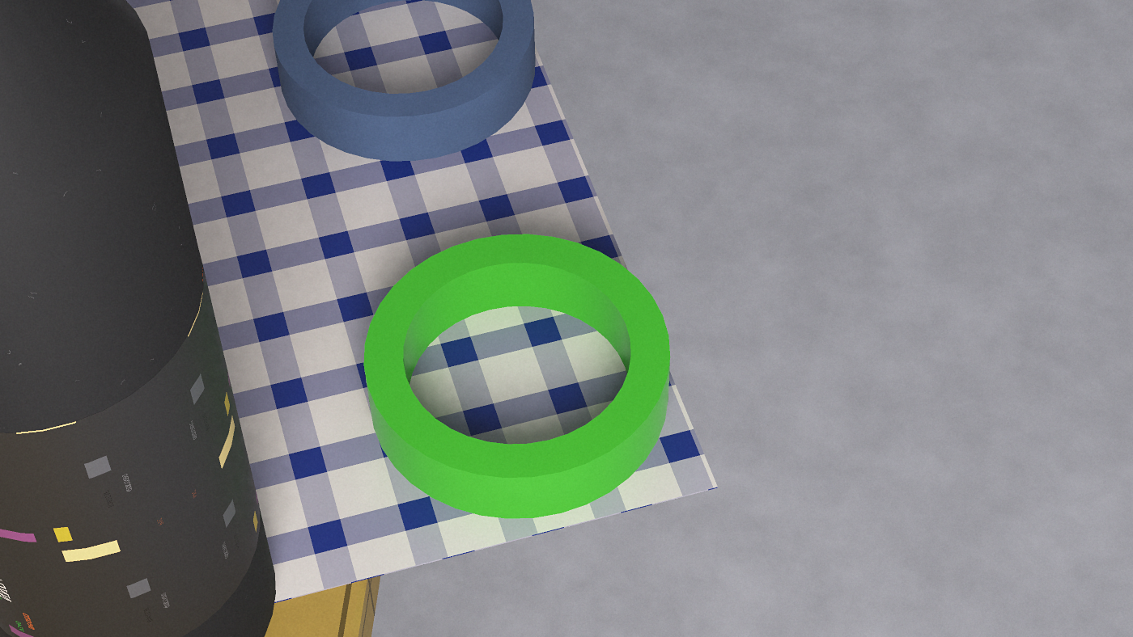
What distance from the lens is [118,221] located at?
473 millimetres

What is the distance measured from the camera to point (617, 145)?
2022 mm

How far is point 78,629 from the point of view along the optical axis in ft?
1.913

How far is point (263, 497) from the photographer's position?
26.74 inches

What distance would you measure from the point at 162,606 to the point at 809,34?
161.8 cm

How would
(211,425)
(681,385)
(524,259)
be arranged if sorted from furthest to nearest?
1. (681,385)
2. (524,259)
3. (211,425)

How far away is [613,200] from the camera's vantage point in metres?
1.978

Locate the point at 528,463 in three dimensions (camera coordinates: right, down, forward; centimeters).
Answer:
(-1.2, 4.6, 65.7)

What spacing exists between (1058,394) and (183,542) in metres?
1.371

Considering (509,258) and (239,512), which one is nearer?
(239,512)

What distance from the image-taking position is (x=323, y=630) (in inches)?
25.55

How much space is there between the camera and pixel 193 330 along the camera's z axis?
0.529m

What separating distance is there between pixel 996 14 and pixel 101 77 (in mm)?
1781

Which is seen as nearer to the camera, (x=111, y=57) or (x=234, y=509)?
(x=111, y=57)

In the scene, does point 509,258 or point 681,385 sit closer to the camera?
point 509,258

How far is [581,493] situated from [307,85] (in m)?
0.199

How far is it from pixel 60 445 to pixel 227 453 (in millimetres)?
69

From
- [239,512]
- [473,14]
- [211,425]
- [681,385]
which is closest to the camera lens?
[211,425]

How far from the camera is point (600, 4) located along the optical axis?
2.147 metres

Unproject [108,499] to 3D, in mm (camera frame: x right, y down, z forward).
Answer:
(-120, 47, 537)

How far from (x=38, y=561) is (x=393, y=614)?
115.8 centimetres

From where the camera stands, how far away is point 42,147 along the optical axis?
0.447m

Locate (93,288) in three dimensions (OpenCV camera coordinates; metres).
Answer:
(-0.110, -0.007, 0.479)
